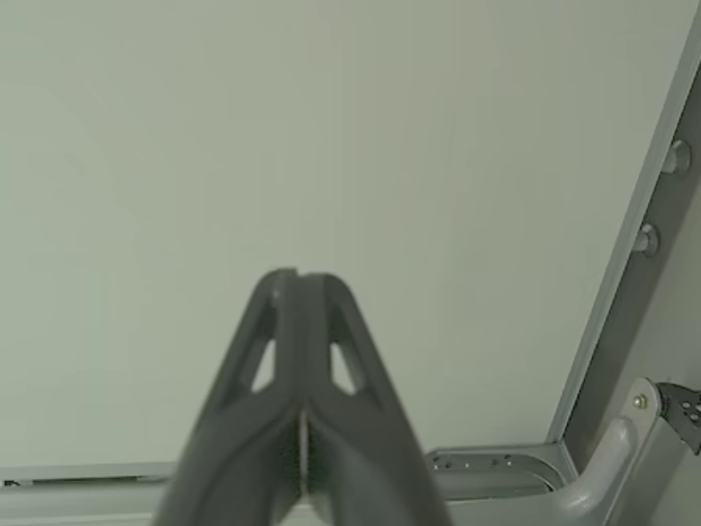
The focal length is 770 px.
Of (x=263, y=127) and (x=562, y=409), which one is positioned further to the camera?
(x=562, y=409)

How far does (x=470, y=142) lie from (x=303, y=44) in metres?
0.175

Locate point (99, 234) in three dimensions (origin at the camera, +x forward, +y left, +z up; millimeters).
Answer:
(674, 227, 25)

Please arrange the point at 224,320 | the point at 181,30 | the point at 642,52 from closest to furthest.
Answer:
the point at 181,30
the point at 642,52
the point at 224,320

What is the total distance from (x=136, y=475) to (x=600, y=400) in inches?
21.08

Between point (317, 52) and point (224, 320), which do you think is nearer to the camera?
point (317, 52)

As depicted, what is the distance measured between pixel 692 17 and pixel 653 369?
37.1cm

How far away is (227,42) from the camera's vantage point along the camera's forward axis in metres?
0.591

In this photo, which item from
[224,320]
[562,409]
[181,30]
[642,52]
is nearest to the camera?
[181,30]

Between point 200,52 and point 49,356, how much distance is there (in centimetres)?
35.4

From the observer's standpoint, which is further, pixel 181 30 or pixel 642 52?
pixel 642 52

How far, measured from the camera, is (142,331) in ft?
2.447

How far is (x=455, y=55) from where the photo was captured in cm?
62.7

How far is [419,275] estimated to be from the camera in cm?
75.8

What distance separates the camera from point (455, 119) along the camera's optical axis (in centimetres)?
66.2

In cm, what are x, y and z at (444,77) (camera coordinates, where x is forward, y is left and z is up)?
(63.8, -7.8, 15.5)

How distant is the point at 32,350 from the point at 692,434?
2.040 ft

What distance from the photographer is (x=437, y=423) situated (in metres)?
0.887

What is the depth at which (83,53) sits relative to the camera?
577 mm

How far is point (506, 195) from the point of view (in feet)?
2.349

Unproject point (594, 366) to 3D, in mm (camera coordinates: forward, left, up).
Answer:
(910, -278, -117)

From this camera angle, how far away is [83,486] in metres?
0.818

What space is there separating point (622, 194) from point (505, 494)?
36.3 cm
